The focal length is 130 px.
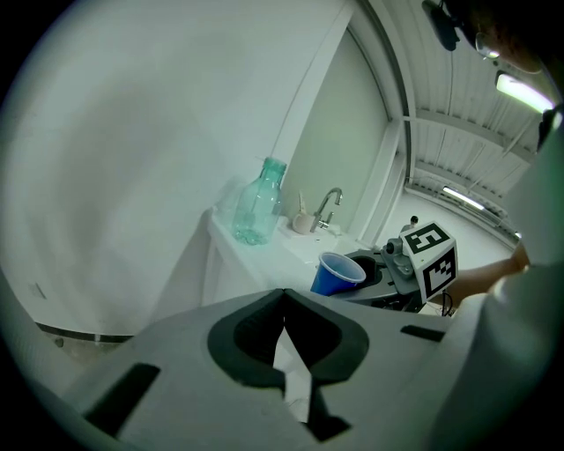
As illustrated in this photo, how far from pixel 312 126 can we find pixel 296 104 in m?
0.316

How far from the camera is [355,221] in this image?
5.981 feet

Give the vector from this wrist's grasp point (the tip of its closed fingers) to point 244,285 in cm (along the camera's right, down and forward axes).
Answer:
(-7.8, 6.2, 11.8)

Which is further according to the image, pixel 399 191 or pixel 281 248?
pixel 399 191

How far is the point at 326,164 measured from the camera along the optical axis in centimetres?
90.0

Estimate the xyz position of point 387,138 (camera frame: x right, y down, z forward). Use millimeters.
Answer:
(1574, -1273, 1478)

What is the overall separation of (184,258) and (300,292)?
1.578ft

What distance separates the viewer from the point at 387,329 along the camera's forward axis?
0.140 ft

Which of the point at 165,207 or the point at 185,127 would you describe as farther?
the point at 165,207

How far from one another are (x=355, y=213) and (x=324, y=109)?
1.524 meters

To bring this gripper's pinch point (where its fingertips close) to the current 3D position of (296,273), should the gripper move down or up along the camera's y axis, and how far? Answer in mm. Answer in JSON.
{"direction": "down", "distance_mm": 73}

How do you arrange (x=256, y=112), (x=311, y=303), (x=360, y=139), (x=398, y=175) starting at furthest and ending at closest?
(x=398, y=175) → (x=360, y=139) → (x=256, y=112) → (x=311, y=303)

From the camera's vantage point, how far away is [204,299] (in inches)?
19.00

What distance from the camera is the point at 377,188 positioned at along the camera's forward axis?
5.354 feet

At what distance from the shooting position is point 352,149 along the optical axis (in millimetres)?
1063

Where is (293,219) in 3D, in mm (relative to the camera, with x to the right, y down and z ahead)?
(51, -16, 578)

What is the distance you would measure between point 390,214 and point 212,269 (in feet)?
13.117

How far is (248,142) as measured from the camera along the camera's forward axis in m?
0.386

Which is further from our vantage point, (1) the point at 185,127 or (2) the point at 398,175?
(2) the point at 398,175

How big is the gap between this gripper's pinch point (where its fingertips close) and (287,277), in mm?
196

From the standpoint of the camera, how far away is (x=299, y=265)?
36.5cm

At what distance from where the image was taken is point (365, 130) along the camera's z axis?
109.5cm

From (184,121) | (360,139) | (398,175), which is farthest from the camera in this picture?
(398,175)

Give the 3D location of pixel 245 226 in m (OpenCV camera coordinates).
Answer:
(-0.103, 0.009, 0.364)

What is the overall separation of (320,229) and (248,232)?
0.578 meters

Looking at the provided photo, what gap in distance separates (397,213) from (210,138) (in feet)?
15.948

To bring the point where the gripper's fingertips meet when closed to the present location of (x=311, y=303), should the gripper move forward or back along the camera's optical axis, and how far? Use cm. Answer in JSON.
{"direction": "back", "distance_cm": 2.8}
